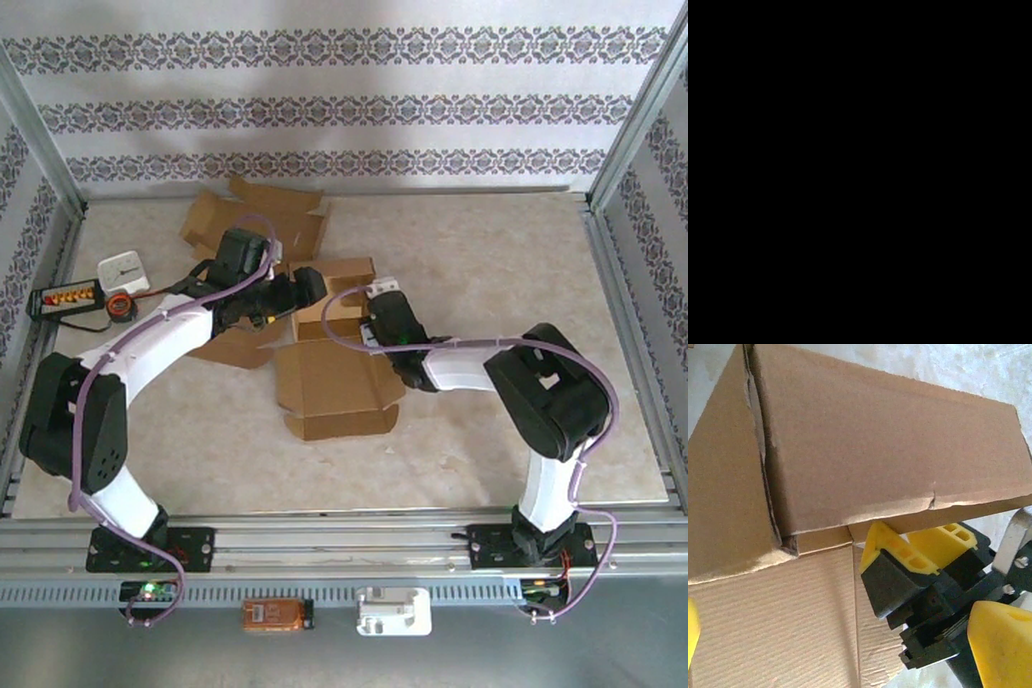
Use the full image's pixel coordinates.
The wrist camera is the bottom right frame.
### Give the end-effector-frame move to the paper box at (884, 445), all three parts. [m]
You'd move 0.014m to the right, 0.047m up and 0.019m forward.

